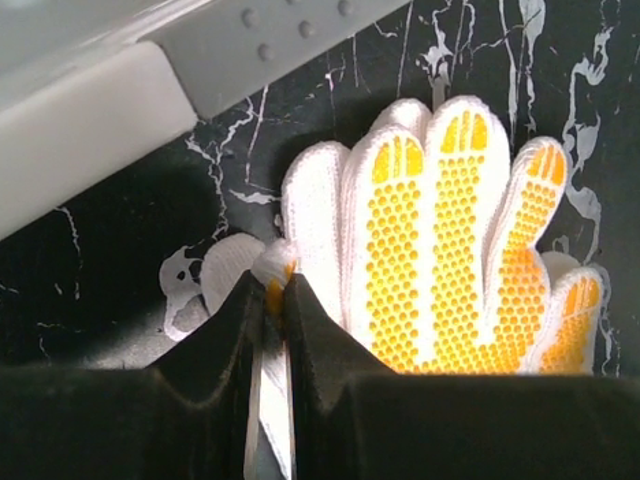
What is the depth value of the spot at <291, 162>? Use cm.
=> The spot at <291, 162> sits about 16.3 cm away.
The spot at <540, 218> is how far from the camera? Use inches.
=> 8.2 in.
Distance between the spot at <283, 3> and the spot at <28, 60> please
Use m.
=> Close to 0.063 m.
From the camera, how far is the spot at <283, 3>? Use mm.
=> About 130 mm.
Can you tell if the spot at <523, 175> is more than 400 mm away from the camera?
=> nope
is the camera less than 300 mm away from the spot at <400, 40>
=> yep
